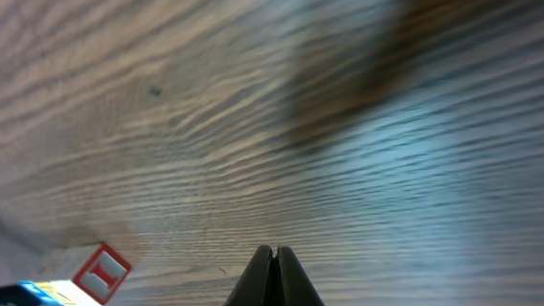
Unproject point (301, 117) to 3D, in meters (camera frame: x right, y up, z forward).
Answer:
(0.010, 0.012, 0.100)

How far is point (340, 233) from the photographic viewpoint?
12.8cm

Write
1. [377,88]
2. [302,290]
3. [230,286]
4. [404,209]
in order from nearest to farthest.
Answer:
[302,290] < [377,88] < [404,209] < [230,286]

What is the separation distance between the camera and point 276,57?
0.090 m

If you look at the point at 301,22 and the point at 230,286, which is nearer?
the point at 301,22

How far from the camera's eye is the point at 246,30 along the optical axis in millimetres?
88

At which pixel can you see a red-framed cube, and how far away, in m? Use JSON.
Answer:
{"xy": [100, 271], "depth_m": 0.208}

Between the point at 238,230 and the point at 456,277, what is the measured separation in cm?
9.5

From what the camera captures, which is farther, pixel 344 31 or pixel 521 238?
pixel 521 238

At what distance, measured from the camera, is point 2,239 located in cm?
29.0

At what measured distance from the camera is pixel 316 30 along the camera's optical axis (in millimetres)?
82

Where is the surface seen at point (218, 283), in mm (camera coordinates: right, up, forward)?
(-34, -82, 193)

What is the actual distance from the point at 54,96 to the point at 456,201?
6.53 inches

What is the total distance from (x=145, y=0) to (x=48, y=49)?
0.185 ft

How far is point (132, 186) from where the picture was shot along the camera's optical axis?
0.519 ft

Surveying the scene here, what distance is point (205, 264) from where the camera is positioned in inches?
7.22

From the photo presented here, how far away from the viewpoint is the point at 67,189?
0.185 meters

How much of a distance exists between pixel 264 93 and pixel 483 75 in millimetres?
60
